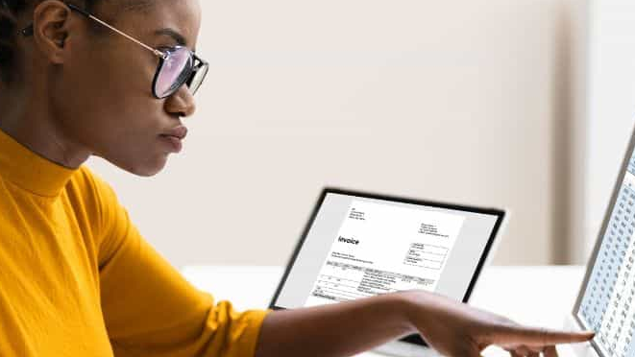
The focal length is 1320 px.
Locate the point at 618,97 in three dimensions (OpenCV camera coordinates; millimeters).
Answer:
(696, -187, 3058)

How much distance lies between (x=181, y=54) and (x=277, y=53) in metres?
1.88

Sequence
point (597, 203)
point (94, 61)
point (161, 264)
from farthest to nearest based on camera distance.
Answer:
point (597, 203)
point (161, 264)
point (94, 61)

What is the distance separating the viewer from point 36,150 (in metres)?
1.30

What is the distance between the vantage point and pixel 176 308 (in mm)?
1571

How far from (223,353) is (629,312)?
519 millimetres

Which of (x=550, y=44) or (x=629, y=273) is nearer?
(x=629, y=273)

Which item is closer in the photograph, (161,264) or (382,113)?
(161,264)

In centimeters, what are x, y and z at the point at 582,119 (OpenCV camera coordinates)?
(62, -14, 311)

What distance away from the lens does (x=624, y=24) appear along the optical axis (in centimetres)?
304

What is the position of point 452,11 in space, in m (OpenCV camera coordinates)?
(0.32, -0.39, 3.11)

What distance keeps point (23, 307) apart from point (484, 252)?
608 mm

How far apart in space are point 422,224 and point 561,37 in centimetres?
165

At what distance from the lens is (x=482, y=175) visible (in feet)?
10.4

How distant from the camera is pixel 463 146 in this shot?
10.3ft

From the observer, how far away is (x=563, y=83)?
10.6 feet

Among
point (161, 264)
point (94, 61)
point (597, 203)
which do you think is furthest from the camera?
point (597, 203)

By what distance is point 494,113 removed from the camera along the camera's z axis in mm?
3142

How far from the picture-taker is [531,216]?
318 cm

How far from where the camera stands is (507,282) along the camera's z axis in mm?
2100

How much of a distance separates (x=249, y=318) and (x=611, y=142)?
5.54 feet

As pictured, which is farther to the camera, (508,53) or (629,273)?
(508,53)

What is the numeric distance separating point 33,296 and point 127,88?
22cm
